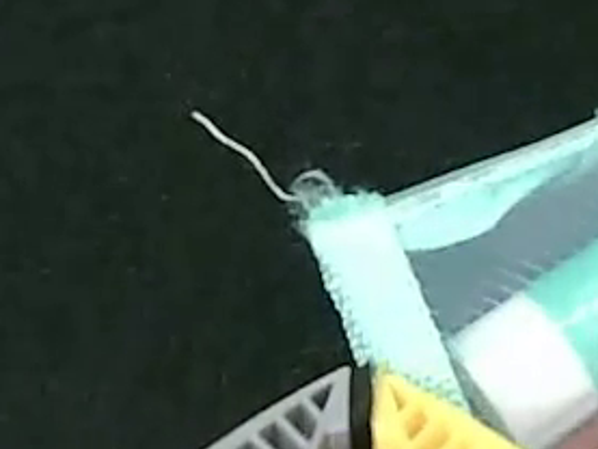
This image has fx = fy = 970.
Prompt: Checking: how far is the surface at <204, 324> from the surface at <439, 87>? Round it.
Response: About 5 centimeters apart.

Prompt: how far is it the surface at <46, 402> to the surface at <214, 143>
Round it.
Response: Around 4 centimeters.

Prompt: Quick one: depth of the surface at <46, 402>? Round it.
Response: About 14 centimeters from the camera.

